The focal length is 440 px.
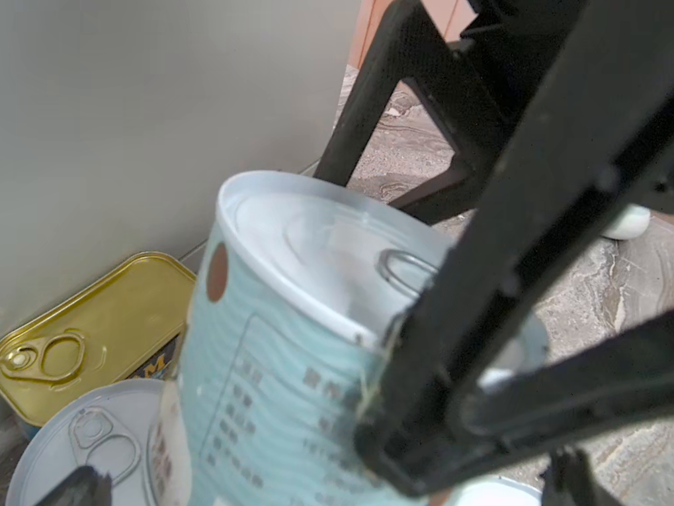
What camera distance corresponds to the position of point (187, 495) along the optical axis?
0.089m

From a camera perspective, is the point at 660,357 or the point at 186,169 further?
the point at 186,169

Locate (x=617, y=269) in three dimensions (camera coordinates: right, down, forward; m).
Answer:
(0.269, 0.014, 0.439)

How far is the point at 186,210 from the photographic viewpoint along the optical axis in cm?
27.7

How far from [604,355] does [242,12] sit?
0.231 meters

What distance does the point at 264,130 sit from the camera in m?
0.309

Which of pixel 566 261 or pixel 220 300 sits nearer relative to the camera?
pixel 566 261

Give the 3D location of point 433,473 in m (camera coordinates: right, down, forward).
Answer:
(0.014, 0.030, 0.067)

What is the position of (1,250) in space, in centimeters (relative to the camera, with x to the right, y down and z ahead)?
(-14.0, -0.1, 18.0)

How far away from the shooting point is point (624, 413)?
0.066m

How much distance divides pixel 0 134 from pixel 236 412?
0.146 meters

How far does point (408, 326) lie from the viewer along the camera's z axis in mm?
64

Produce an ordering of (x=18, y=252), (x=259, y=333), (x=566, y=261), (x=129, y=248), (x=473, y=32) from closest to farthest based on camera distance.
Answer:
(x=566, y=261)
(x=259, y=333)
(x=473, y=32)
(x=18, y=252)
(x=129, y=248)

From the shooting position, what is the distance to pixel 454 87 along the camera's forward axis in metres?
0.132

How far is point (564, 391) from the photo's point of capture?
0.065 meters

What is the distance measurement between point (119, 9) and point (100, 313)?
136 mm

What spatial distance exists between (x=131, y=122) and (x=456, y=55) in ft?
0.501

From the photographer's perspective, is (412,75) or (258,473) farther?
(412,75)

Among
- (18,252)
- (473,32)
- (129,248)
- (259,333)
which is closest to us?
(259,333)

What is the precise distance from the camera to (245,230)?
8.5cm

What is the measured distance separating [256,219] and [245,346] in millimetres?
26

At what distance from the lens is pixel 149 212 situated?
0.810 feet
